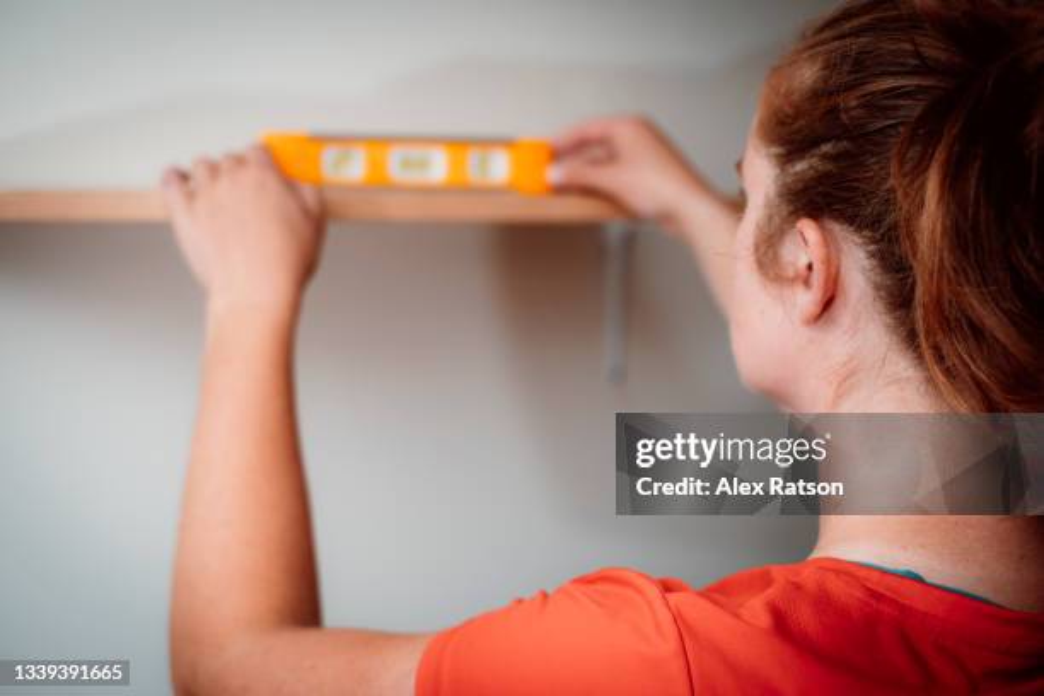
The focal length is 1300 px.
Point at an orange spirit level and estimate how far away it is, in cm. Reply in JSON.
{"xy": [411, 161], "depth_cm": 103.7}
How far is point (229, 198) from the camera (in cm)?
95.4
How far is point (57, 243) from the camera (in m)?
1.12
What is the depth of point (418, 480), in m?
1.23
